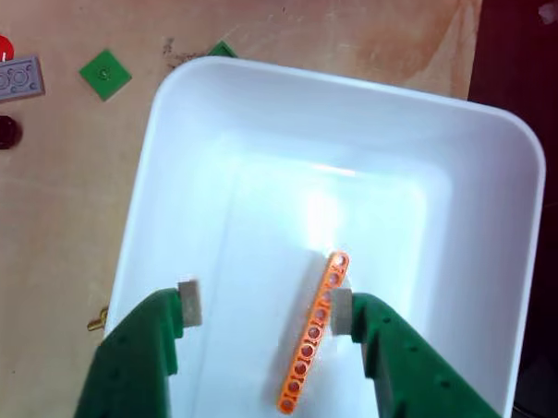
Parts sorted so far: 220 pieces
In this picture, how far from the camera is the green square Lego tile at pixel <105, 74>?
about 260 mm
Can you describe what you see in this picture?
I see my gripper's two dark fingers over a white bin holding an orange beam with holes, on a wooden surface with a few small green, grey and red pieces beside it.
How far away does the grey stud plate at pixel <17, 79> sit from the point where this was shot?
about 255 mm
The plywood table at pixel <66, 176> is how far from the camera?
about 255 mm
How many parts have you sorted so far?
220 pieces
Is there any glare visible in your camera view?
Yes, there is a bright reflection on the inside of the white container.
